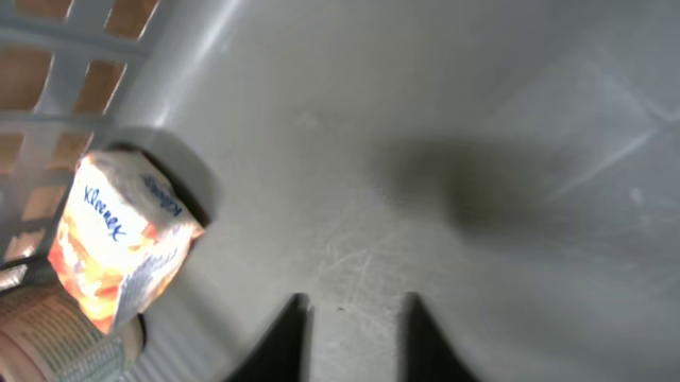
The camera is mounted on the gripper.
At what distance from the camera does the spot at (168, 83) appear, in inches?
Looks like 5.3 inches.
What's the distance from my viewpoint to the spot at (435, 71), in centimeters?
About 10.6 centimeters from the camera.
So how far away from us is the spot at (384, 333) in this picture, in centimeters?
Estimated at 13.8 centimeters.
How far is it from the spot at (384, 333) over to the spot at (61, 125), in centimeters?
Just about 14.5 centimeters.
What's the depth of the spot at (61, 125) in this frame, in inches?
Looks like 4.9 inches.
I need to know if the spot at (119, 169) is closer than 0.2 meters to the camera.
yes
